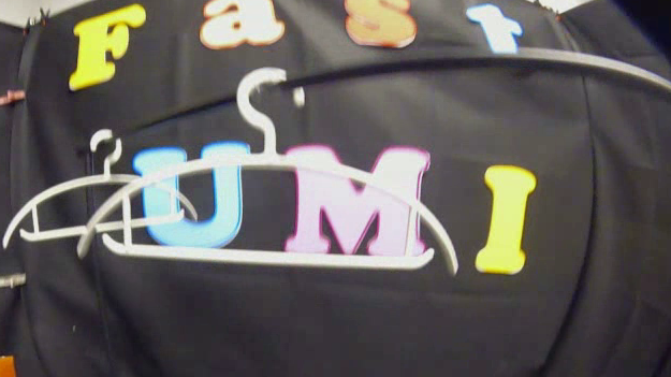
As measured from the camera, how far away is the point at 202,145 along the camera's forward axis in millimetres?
751

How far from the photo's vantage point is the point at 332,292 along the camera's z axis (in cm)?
72.5

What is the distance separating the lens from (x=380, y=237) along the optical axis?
2.436 feet

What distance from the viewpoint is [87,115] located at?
0.746 meters

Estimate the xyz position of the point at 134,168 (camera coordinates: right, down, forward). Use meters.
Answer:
(-0.479, -0.074, 0.739)

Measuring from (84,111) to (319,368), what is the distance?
3.242 ft

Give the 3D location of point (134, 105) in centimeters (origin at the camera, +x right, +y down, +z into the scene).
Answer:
(-48.3, -26.6, 75.5)

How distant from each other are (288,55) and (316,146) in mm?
272

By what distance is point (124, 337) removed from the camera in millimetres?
697

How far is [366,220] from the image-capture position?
2.443ft

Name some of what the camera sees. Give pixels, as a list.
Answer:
- large hanger [276,217]

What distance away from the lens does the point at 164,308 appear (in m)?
0.709

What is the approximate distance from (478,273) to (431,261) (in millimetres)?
129

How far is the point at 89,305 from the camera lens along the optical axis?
70.9 centimetres

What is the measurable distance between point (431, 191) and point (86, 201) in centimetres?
87.2
